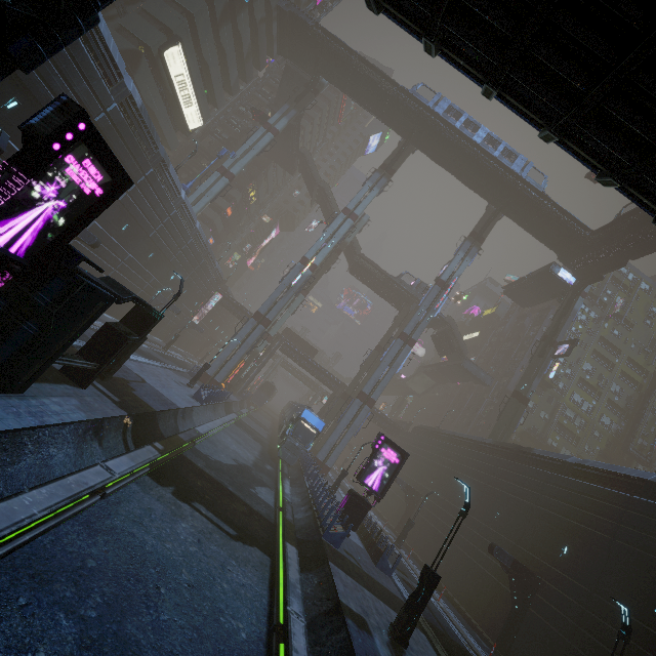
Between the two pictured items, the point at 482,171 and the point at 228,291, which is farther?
the point at 228,291

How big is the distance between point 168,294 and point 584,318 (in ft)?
216

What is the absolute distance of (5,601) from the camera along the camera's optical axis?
17.4ft

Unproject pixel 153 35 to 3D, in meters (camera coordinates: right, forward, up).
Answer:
(-17.10, 32.09, 28.63)

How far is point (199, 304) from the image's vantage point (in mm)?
52562

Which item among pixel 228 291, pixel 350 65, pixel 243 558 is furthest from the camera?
pixel 228 291

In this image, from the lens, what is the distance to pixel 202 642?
7207 mm

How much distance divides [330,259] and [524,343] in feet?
130

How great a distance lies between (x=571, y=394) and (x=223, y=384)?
182 feet

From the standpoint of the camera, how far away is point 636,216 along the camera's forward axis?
35.4m

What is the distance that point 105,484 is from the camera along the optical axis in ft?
28.1

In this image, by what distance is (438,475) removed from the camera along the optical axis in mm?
38750

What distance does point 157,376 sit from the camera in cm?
2303

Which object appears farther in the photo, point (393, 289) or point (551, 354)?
point (393, 289)

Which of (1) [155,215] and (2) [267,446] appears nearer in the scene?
(1) [155,215]

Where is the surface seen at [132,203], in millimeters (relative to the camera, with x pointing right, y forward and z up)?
(-15766, 26484, 10056)

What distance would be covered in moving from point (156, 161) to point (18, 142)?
10.0 meters

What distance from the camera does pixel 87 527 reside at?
7.89 metres

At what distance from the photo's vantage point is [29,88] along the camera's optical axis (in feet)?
52.6

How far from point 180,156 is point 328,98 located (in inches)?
1356

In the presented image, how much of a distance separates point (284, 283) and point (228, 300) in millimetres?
20762

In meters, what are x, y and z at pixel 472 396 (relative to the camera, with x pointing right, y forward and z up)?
(29.83, 67.94, -14.12)

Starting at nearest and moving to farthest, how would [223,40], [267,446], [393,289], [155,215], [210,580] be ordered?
1. [210,580]
2. [155,215]
3. [267,446]
4. [223,40]
5. [393,289]
